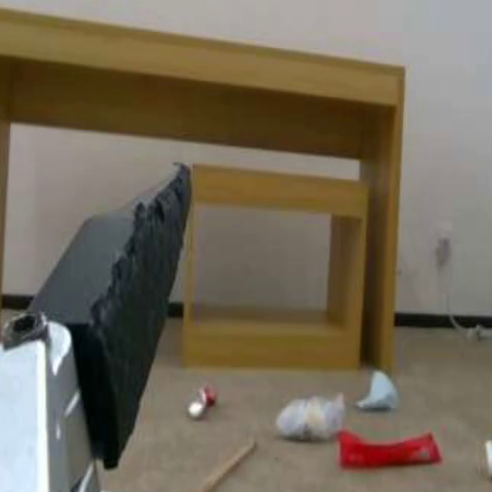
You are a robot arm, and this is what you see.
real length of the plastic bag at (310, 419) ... 15cm
